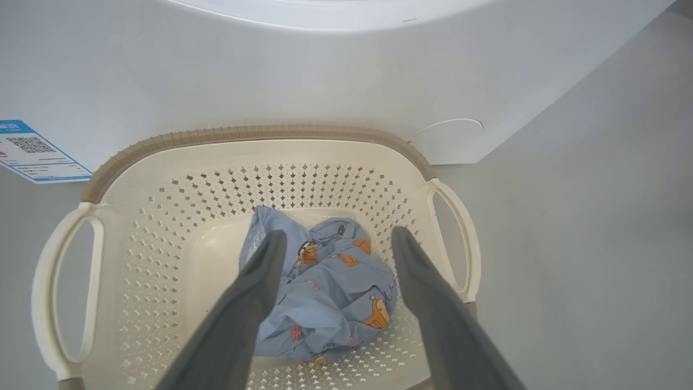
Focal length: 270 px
Input: From the camera, how far is the basket @ (260, 136), in m? Leave out the unit.
Output: 0.234
Input: Estimate depth: the point at (330, 326). (in m) Leave out the unit.
Output: 0.217
Input: From where this photo was taken, how far away is the point at (597, 236), in m? Leave out the unit.
Output: 0.423
Input: Is the point at (156, 173) further away from the camera than the point at (355, 221)? Answer yes or no.
Output: No
